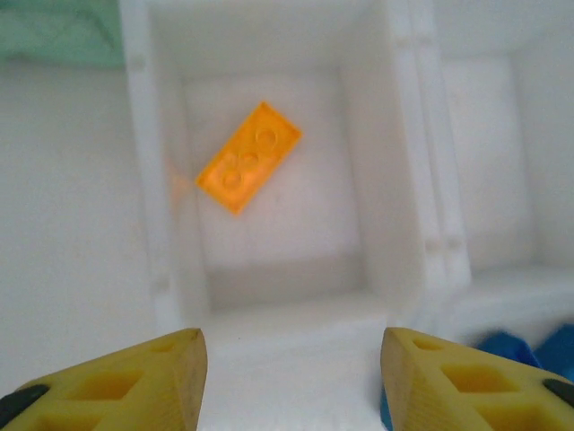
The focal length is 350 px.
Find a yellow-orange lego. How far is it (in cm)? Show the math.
Position in the image: (265, 138)
Opposite edges: (215, 198), (283, 117)
Apparent span = √((283 - 215)² + (198 - 117)²) = 106 px
True span ≈ 6.3 cm
Depth = focal length · true span / apparent span = 350 · 6.3 / 106 = 20.8 cm
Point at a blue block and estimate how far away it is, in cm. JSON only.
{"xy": [554, 354], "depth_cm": 22.2}
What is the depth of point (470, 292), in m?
0.20
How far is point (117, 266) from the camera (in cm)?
20.9
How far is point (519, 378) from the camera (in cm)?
6.4
